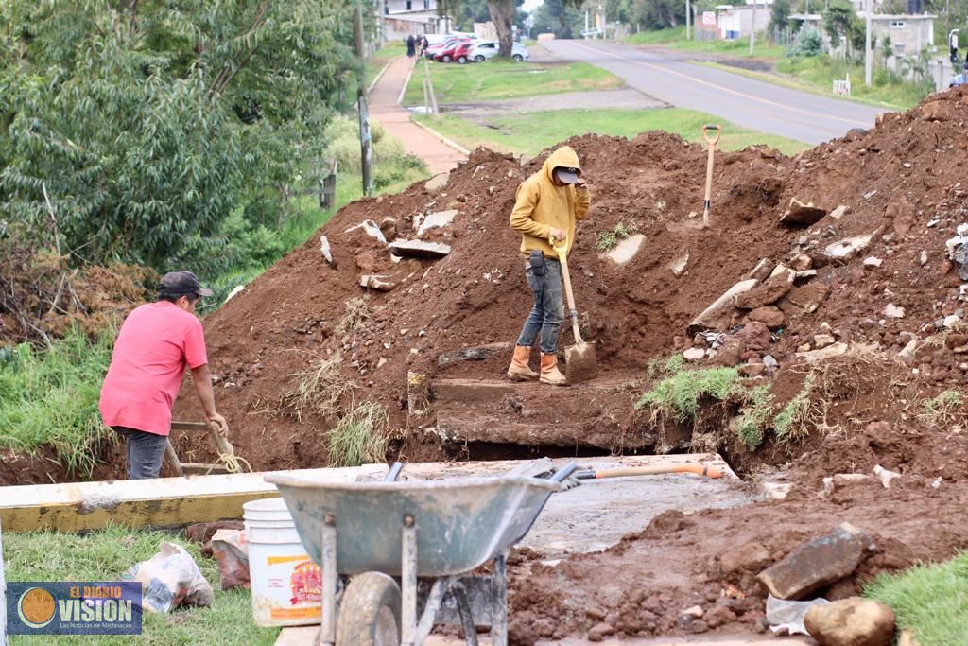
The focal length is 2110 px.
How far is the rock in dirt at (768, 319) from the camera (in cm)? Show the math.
Opposite edges: (751, 310), (786, 324)
Real size: about 30.1 cm
Size in the image = sqrt((786 - 751)^2 + (324 - 310)^2) = 38 px
Depth = focal length * real size / size in the image = 2110 * 30.1 / 38 = 1671.3 cm
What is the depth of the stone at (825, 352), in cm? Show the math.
Opposite edges: (800, 358), (847, 344)
Real size: about 36.4 cm
Size in the image = sqrt((847 - 800)^2 + (358 - 344)^2) = 49 px
Depth = focal length * real size / size in the image = 2110 * 36.4 / 49 = 1567.4 cm
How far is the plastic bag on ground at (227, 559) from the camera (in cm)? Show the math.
Opposite edges: (225, 528), (231, 589)
Real size: about 30.5 cm
Size in the image = sqrt((231 - 225)^2 + (589 - 528)^2) = 61 px
Depth = focal length * real size / size in the image = 2110 * 30.5 / 61 = 1055.0 cm
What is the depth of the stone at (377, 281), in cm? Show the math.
Opposite edges: (358, 280), (395, 285)
Real size: about 37.3 cm
Size in the image = sqrt((395 - 358)^2 + (285 - 280)^2) = 37 px
Depth = focal length * real size / size in the image = 2110 * 37.3 / 37 = 2127.1 cm
